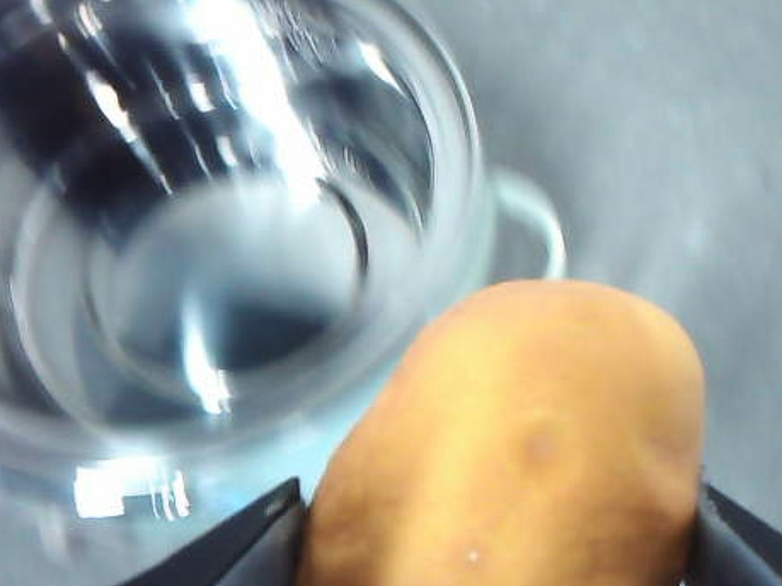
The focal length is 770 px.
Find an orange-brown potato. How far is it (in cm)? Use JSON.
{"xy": [503, 515], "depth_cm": 10.1}
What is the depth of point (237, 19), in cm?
32.0
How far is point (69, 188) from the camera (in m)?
0.339
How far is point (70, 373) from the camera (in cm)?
32.9
